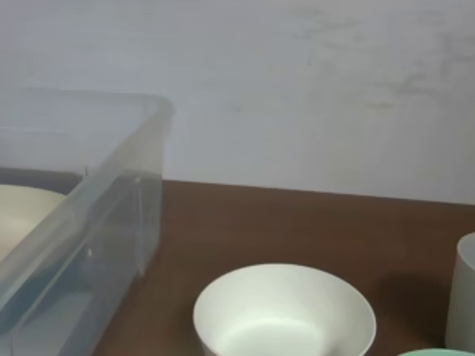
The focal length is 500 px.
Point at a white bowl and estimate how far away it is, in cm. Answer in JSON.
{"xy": [284, 318], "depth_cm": 38.1}
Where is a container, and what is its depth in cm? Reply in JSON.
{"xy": [67, 142], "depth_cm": 46.1}
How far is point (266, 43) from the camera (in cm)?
54.3
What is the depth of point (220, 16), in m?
0.534
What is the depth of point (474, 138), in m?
0.569
